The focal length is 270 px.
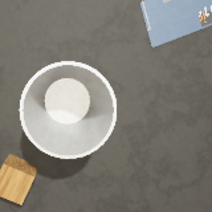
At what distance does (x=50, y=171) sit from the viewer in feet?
1.180

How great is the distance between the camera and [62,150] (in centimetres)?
26.9

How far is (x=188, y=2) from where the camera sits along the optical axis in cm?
36.3

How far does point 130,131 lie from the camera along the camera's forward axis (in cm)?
37.1

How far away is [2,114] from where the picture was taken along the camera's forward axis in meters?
0.342

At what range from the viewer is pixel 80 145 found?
28.1 centimetres

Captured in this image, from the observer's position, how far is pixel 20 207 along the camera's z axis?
0.358 metres

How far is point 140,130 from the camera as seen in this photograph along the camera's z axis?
37.3cm

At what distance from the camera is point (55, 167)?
0.360 m
